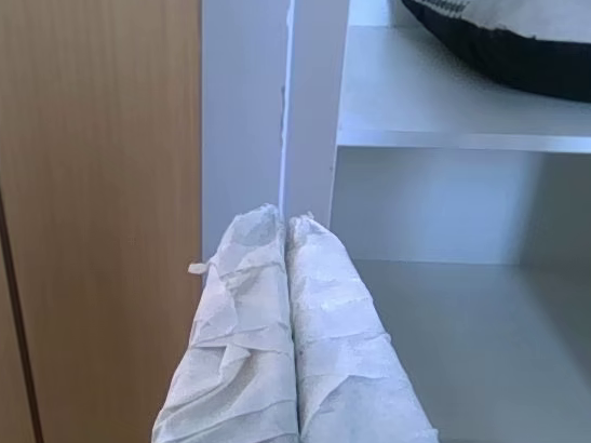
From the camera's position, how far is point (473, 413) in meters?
1.021

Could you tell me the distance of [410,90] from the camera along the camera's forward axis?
0.909 m

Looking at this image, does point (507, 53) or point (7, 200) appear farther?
point (507, 53)

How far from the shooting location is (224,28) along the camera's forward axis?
67.3 cm

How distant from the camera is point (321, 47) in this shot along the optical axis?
0.689 m

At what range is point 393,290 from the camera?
1246mm

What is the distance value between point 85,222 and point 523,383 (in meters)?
0.743

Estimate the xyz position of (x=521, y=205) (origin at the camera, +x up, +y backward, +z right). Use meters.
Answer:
(0.025, -1.314, 0.399)

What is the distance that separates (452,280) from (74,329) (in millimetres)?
792

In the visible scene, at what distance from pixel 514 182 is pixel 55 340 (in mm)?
892

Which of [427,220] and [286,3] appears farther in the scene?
[427,220]

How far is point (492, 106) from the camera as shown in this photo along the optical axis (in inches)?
34.07

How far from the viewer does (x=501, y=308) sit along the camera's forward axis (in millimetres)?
1244

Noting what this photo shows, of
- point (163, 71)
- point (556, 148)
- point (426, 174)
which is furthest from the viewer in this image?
point (426, 174)

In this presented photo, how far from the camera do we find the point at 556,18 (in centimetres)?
80.7

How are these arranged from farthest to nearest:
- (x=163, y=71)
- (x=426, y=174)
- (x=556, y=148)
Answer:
(x=426, y=174) → (x=556, y=148) → (x=163, y=71)

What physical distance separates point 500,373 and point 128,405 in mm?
620

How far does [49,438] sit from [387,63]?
0.660m

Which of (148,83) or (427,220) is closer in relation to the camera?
(148,83)

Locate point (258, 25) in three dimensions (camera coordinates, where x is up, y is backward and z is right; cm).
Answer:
(18.4, -67.3, -3.6)

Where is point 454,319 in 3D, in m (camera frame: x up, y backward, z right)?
(-0.166, -1.205, 0.262)

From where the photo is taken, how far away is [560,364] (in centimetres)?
113.2

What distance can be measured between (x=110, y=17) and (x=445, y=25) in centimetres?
54.2
